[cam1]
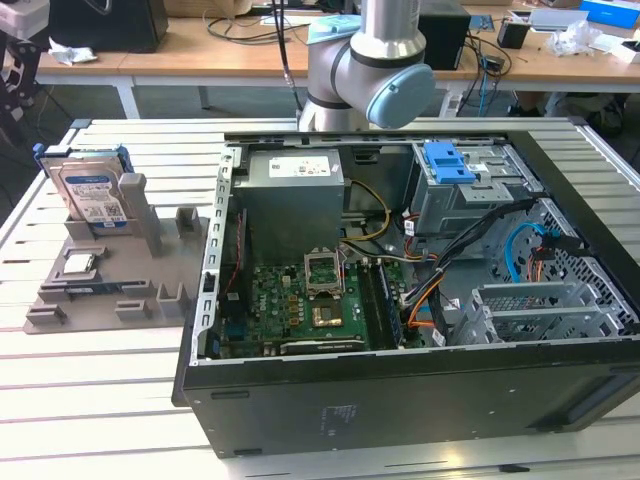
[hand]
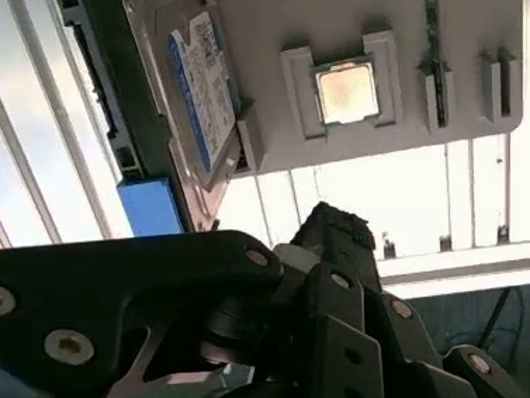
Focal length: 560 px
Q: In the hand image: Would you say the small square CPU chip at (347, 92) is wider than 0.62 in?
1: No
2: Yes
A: 2
